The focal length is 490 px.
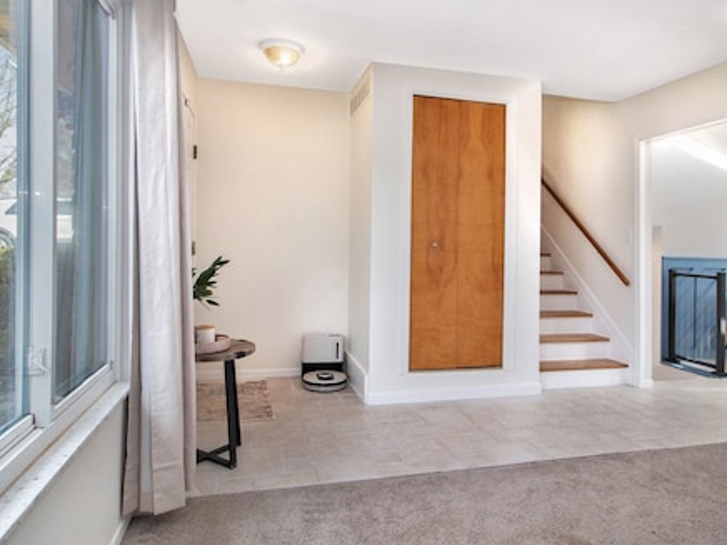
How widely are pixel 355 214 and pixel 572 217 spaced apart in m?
2.18

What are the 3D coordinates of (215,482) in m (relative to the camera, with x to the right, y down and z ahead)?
(-0.67, 0.96, 2.37)

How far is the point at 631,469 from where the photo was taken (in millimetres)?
2488

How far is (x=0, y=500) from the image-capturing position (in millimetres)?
1106

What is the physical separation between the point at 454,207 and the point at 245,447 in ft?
6.92

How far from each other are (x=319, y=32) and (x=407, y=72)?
2.50 feet

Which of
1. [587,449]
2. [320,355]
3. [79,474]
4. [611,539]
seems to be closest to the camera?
[79,474]

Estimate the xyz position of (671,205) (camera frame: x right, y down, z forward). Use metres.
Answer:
(3.65, -0.80, 5.65)

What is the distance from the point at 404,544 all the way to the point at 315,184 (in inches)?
118

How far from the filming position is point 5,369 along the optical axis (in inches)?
48.8

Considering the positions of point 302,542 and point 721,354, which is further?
point 721,354

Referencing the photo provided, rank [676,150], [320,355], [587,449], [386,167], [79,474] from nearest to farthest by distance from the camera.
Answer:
[79,474]
[587,449]
[386,167]
[320,355]
[676,150]

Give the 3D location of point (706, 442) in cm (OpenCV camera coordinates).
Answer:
(199, 98, 284)

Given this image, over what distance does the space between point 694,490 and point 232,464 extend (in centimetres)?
217

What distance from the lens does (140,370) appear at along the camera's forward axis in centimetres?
192

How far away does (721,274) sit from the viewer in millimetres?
4811

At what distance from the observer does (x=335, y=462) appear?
8.50 ft

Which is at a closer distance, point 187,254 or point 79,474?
point 79,474

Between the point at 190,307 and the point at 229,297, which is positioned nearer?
the point at 190,307

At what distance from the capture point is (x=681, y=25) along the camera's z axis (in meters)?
2.71

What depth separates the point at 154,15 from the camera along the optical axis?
6.09ft

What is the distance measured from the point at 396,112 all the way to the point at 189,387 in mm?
2332

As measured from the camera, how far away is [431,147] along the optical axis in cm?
354
